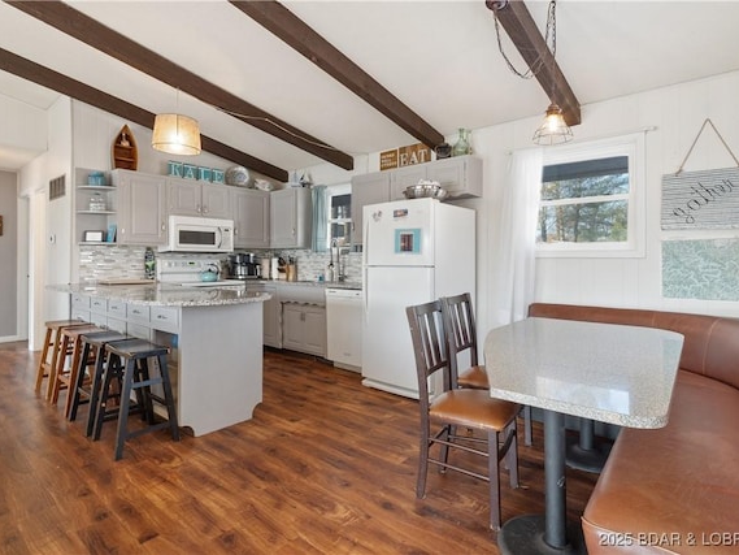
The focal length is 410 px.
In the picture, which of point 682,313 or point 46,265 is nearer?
point 682,313

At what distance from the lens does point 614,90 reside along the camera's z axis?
3.03 m

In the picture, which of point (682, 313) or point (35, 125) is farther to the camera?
point (35, 125)

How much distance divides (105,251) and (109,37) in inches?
93.2

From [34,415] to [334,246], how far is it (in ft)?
10.8

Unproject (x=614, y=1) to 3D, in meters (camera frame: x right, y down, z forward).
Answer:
(1.36, -1.53, 2.28)

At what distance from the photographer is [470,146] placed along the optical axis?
3.87 meters

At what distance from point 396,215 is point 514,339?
5.99 ft

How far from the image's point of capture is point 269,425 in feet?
9.43

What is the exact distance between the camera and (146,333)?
9.92 feet

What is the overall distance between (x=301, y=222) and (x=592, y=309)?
3.58 metres

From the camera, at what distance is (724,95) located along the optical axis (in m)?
2.71

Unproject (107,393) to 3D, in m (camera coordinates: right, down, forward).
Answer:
(-1.67, 0.73, 2.61)

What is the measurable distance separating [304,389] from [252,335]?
3.23 ft

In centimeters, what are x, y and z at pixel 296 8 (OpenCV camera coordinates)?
(-48, -176, 269)

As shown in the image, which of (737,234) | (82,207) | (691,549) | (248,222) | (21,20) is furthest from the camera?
(248,222)

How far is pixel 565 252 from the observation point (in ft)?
11.1

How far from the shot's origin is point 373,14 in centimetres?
265

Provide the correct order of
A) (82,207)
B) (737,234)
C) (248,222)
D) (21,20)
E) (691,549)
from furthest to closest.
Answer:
1. (248,222)
2. (82,207)
3. (21,20)
4. (737,234)
5. (691,549)

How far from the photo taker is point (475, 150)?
3.89 meters

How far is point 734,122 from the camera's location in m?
2.67

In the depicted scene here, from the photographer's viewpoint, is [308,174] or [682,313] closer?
[682,313]

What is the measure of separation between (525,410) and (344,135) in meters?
3.26
